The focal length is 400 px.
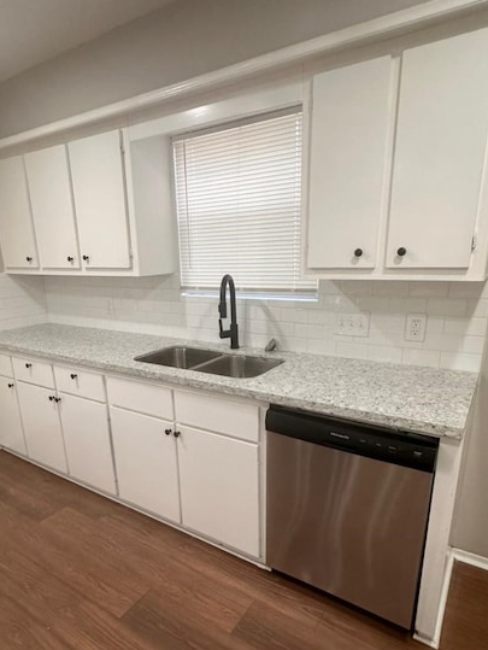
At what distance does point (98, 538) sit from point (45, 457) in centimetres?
90

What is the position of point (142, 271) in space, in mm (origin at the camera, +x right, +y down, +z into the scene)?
(-618, -299, 2427)

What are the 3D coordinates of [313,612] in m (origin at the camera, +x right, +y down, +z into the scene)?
(0.30, 1.26, 1.63)

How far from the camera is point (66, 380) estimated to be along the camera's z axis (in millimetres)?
2370

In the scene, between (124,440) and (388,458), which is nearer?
(388,458)

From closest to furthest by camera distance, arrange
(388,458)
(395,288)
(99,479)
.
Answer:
(388,458), (395,288), (99,479)

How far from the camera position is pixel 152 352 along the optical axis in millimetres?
2343

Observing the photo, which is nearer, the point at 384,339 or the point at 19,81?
the point at 384,339

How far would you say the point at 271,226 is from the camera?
2.35 m

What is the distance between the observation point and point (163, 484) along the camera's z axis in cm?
208

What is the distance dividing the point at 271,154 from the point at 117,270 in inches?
43.4

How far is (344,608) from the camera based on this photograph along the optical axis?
1657 millimetres

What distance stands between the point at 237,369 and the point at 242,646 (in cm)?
129

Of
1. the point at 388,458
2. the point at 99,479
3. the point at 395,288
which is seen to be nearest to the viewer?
the point at 388,458

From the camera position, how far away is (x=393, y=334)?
6.43 ft

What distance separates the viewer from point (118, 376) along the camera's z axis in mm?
2126

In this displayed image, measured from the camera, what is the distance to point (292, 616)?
1607 mm

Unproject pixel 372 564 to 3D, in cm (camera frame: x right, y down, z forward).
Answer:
(51, 96, 152)

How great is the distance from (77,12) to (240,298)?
1.59 metres

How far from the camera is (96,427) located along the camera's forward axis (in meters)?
2.29

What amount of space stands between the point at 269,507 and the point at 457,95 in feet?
5.60

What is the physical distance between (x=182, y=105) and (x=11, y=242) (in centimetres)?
172
